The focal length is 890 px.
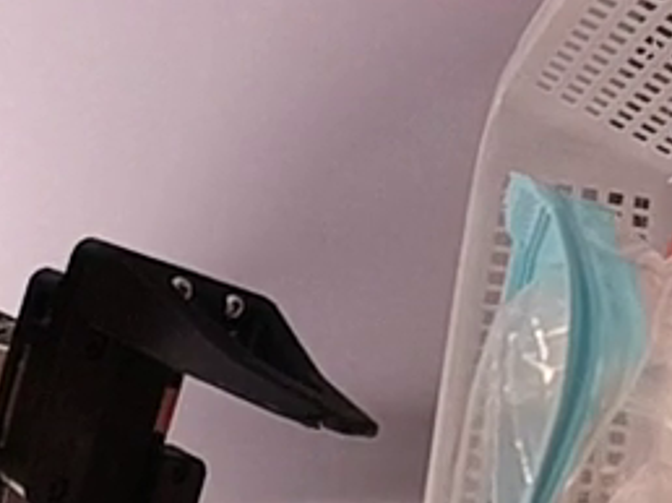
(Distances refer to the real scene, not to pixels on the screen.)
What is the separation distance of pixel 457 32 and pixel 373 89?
0.073 meters

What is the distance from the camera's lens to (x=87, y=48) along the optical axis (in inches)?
24.87

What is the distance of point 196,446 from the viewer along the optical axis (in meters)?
0.712

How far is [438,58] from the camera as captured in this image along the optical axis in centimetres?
63.6

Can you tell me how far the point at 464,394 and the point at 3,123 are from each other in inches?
16.32

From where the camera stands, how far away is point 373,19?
2.065 feet

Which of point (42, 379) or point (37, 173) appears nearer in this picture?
point (42, 379)

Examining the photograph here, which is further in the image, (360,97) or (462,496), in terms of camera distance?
(360,97)

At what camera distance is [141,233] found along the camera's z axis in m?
0.663

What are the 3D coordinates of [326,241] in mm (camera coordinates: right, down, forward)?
(-7, -8, 667)

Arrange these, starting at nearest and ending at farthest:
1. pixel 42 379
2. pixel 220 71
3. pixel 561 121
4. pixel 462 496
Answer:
pixel 42 379 → pixel 462 496 → pixel 561 121 → pixel 220 71

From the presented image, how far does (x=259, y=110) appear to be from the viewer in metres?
0.644

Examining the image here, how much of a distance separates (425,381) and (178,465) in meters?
0.447

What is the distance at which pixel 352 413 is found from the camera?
0.209m

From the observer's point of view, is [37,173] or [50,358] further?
[37,173]

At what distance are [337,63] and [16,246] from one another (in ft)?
0.907

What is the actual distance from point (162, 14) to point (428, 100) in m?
0.203

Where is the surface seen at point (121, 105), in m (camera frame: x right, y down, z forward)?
(-0.159, -0.108, 0.642)

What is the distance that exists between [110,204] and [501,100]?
32.4cm

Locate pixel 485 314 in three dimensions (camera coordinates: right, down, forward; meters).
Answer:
(0.075, 0.031, 0.444)

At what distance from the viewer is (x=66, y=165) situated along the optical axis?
2.134 ft

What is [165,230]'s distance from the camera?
0.664m

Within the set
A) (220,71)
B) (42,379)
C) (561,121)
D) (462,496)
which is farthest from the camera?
(220,71)
